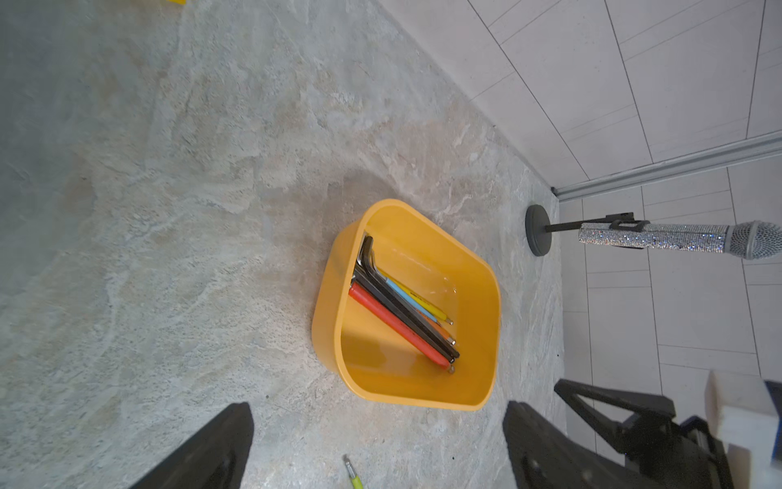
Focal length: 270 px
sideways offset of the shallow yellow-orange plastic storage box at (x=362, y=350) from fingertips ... left 1.8 centimeters
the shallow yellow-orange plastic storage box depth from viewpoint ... 28.5 centimeters
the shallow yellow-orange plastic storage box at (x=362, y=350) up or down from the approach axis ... down
